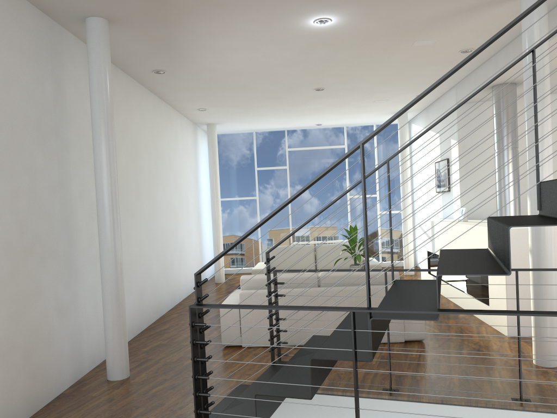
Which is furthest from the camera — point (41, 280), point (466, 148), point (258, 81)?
point (466, 148)

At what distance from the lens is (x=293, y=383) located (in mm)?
2105

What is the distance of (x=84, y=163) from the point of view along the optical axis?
351 centimetres

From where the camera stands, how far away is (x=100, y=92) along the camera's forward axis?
3.17 meters

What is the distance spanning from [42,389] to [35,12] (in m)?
2.27

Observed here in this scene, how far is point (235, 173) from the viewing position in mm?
8301

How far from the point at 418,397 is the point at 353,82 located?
3.53 meters

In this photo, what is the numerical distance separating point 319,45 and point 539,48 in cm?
164

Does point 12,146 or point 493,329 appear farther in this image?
point 493,329

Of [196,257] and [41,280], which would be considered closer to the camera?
[41,280]

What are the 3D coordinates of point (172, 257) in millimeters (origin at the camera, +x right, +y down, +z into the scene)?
(-1251, 418, 5673)

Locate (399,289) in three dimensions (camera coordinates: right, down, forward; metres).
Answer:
(0.60, 0.34, 2.40)

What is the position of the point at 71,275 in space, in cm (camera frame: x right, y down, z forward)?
(-139, 36, 325)

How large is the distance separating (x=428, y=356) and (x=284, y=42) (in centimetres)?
261

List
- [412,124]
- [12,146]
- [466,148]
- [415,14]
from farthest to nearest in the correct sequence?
[412,124] > [466,148] > [415,14] > [12,146]

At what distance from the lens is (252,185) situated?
8.29m

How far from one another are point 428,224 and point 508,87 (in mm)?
1902

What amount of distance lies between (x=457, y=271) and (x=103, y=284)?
234cm

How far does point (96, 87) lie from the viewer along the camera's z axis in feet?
10.4

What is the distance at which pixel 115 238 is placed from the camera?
3218mm

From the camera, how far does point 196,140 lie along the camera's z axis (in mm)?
7290

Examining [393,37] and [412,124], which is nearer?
[393,37]

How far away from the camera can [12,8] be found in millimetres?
2722
